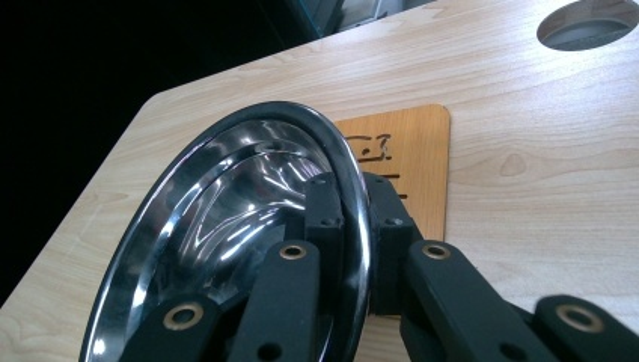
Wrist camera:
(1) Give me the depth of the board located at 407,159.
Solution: About 20.8 cm.
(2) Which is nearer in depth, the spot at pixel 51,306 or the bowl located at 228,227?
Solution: It's the bowl located at 228,227.
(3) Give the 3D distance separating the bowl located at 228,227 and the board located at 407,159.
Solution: I'd say 11.6 cm.
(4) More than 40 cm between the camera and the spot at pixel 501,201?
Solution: No.
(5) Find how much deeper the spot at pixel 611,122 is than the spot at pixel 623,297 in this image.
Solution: The spot at pixel 611,122 sits 3.7 cm further back.
